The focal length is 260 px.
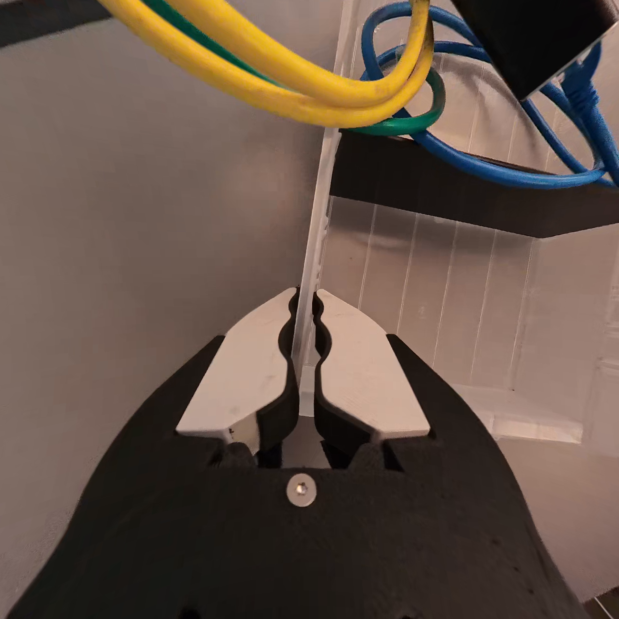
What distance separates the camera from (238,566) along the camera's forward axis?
0.135 feet

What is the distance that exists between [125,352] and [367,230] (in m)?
0.20

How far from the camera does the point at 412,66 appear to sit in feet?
0.31

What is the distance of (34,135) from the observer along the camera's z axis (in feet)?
0.59

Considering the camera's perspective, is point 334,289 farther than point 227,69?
Yes

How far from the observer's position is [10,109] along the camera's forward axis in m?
0.18

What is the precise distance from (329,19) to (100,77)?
0.17m

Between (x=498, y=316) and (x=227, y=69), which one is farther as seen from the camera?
(x=498, y=316)

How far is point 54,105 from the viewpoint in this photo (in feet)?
0.59

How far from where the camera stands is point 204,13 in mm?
57

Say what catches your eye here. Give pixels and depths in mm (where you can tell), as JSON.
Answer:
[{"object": "green cord", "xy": [412, 122]}, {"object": "black shelf", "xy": [468, 201], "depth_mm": 171}, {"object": "black switch", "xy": [523, 40], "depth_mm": 85}]

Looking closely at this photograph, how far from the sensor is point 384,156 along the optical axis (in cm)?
13.6

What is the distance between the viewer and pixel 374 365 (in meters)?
0.08

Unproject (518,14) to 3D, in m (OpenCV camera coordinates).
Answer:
(0.066, -0.093, 0.082)

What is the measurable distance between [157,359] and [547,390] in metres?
0.32

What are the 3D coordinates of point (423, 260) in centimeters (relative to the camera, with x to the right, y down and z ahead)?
(9.3, -4.0, 21.0)

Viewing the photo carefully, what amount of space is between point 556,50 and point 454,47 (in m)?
0.15
